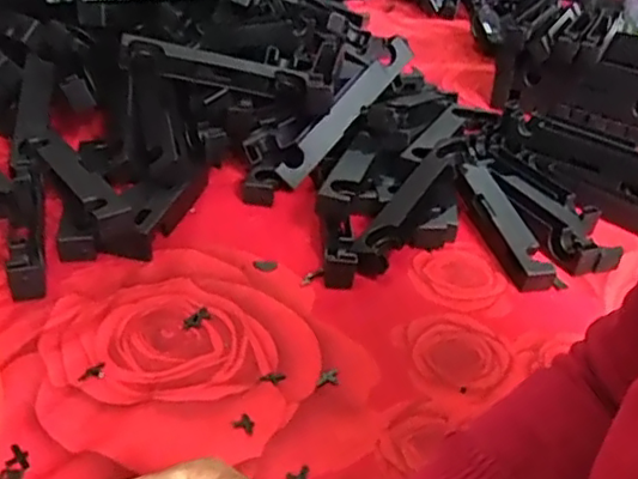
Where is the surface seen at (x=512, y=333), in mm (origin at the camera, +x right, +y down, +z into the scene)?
(159, 77, 575)

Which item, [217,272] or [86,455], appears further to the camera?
[217,272]

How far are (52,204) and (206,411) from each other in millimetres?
298

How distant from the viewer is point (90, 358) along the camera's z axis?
484 mm

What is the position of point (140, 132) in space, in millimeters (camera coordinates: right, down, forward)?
(-176, -106, 706)

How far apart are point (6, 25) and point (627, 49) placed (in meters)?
0.797

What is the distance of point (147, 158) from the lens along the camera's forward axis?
705 mm

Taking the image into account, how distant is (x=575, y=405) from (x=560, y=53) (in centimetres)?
69.7

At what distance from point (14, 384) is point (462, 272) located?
38.2 centimetres

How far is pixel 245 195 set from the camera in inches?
28.11

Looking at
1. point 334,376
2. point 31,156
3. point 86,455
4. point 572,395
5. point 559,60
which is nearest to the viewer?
point 572,395

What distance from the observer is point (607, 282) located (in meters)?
0.655

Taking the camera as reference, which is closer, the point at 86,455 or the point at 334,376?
the point at 86,455

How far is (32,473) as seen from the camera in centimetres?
40.3

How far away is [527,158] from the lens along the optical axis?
81.1 centimetres

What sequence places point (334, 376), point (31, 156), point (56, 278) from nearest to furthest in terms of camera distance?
point (334, 376)
point (56, 278)
point (31, 156)

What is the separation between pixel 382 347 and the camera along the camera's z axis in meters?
0.546

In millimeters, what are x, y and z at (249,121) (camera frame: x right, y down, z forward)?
(-74, -126, 762)

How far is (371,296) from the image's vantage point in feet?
1.988

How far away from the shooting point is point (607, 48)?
97.0 cm

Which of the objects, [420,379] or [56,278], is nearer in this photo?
[420,379]

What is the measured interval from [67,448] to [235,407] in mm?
102

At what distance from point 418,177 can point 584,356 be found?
33.0cm
